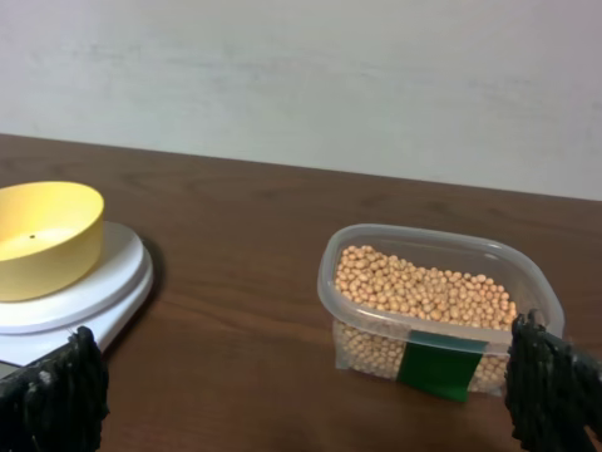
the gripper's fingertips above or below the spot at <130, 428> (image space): Above.
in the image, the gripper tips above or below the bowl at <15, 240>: Below.
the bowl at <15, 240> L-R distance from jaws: Left 236 mm.
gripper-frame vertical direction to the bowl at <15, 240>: Down.
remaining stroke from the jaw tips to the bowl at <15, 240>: 226 mm.
